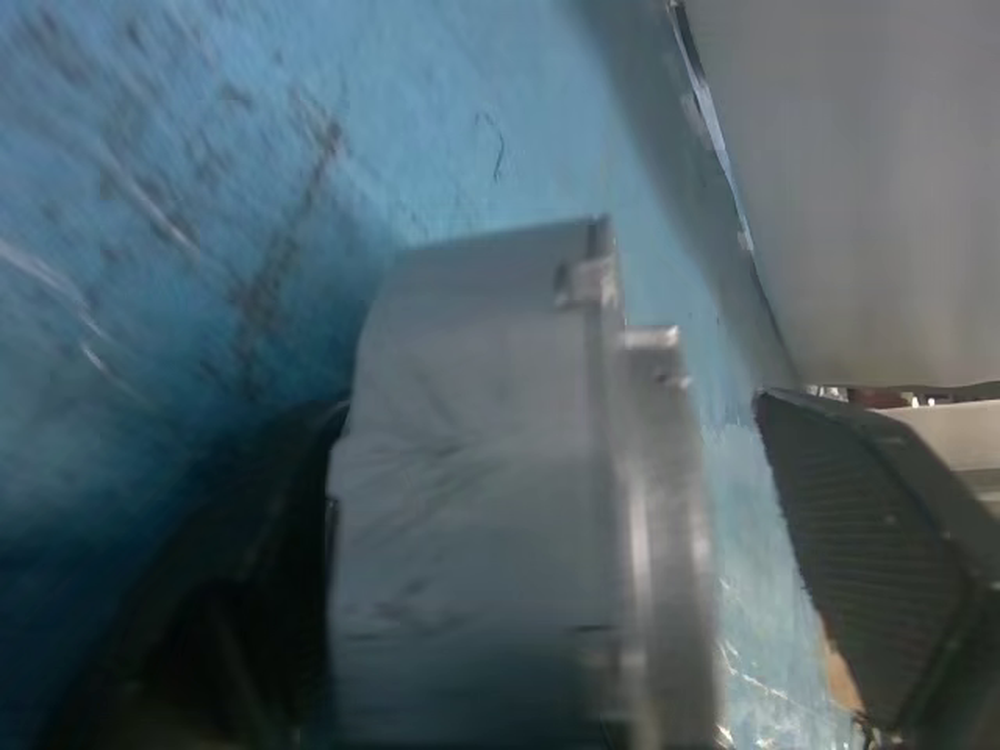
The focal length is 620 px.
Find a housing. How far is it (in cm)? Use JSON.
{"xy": [500, 516], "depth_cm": 6.1}
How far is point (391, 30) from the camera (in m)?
0.13
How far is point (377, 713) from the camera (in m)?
0.06
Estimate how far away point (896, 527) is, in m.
0.07
